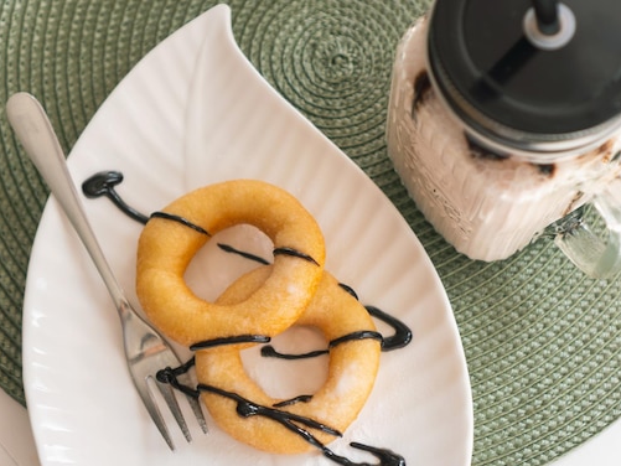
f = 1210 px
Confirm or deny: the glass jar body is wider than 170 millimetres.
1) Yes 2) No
2)
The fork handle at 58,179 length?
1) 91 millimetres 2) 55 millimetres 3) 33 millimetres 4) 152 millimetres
1)
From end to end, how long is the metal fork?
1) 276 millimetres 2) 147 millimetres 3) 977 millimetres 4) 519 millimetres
2)
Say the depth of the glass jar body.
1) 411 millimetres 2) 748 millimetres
1)
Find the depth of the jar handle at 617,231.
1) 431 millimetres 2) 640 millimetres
1)
